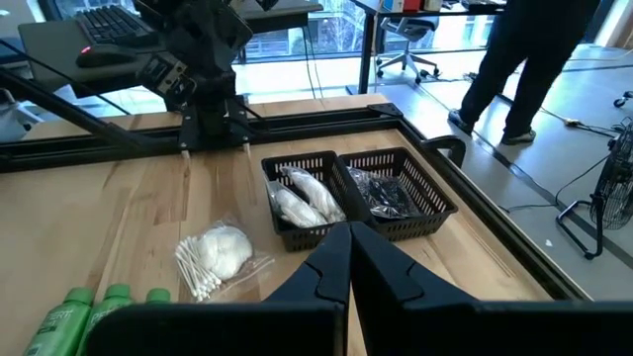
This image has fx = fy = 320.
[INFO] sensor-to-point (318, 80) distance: 316.8 centimeters
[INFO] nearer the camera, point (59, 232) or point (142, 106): point (59, 232)
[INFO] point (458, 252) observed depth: 41.0 centimeters
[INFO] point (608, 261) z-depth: 145.1 centimeters
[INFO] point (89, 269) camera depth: 37.3 centimeters
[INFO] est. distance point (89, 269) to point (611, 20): 586.2 centimeters
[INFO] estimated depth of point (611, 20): 410.6 centimeters
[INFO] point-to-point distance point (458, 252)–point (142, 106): 82.2 centimeters
